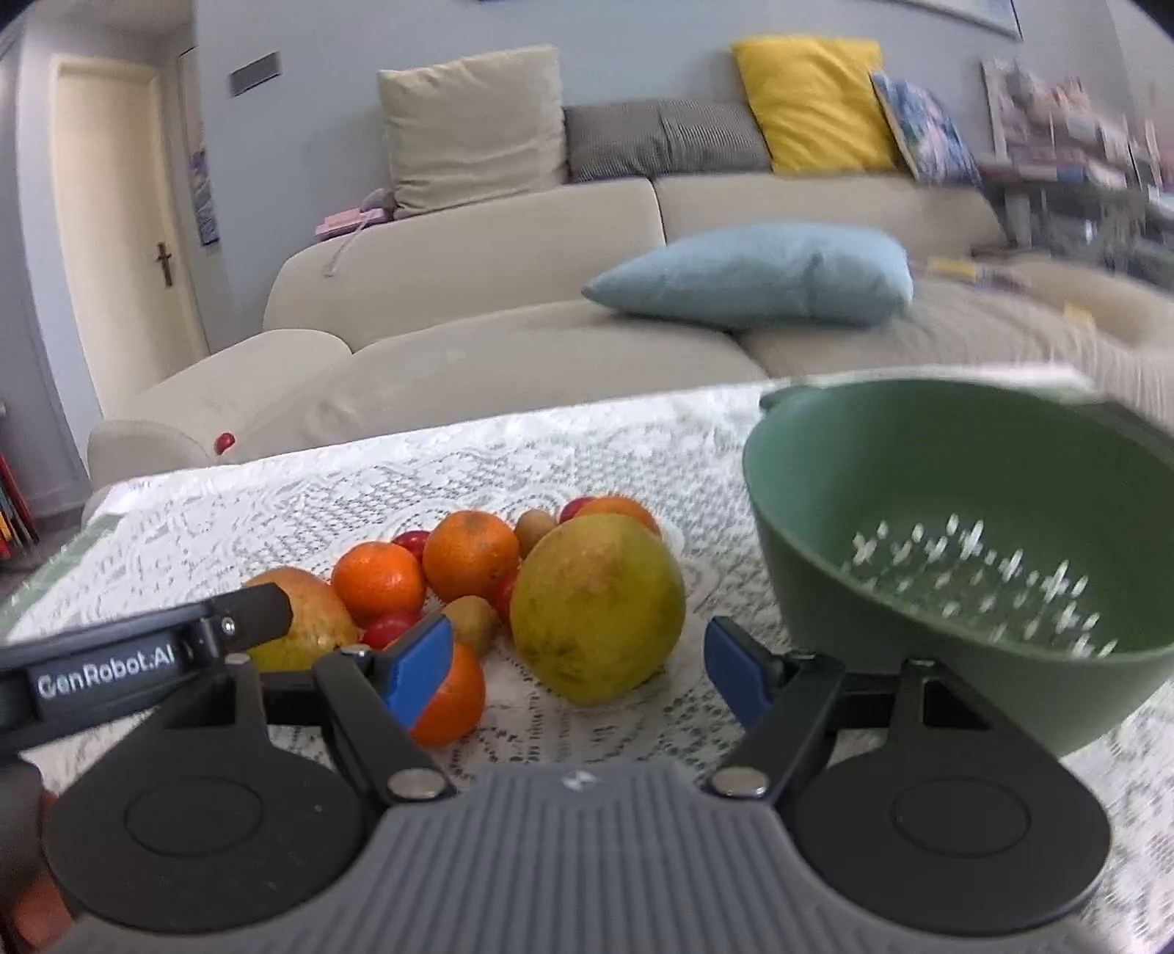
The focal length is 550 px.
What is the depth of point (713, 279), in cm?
66.3
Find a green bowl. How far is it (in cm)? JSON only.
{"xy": [1045, 494], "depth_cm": 19.5}
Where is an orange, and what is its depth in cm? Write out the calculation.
Position in the image: (470, 551)
Edge pixels: (436, 593), (501, 519)
Apparent size = sqrt((501 - 436)^2 + (593 - 519)^2) = 98 px
Real size: about 4.6 cm
Distance from the camera = focal length * real size / apparent size = 550 * 4.6 / 98 = 25.8 cm
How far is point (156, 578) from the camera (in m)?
0.33
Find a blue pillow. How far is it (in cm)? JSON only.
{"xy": [776, 273], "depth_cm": 62.0}
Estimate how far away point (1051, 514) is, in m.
0.19
